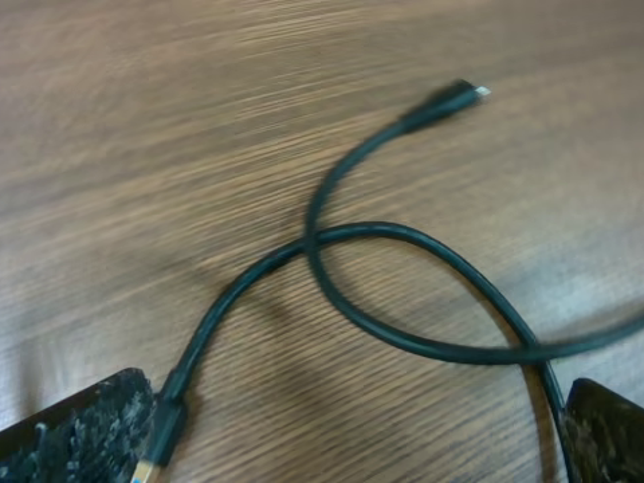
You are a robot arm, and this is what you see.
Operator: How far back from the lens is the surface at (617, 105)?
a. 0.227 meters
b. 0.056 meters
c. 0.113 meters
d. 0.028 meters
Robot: a. 0.227 meters
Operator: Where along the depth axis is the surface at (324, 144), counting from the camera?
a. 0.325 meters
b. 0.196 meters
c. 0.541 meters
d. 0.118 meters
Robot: b. 0.196 meters
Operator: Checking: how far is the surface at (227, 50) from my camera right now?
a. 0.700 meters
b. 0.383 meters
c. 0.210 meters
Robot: c. 0.210 meters
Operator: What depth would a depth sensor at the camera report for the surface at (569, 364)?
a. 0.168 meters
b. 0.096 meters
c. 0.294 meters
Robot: a. 0.168 meters
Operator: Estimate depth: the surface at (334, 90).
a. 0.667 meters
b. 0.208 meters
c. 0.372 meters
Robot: b. 0.208 meters
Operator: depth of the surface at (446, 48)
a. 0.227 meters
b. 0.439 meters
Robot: a. 0.227 meters
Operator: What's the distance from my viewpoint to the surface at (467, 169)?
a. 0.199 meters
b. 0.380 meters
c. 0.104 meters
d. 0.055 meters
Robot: a. 0.199 meters
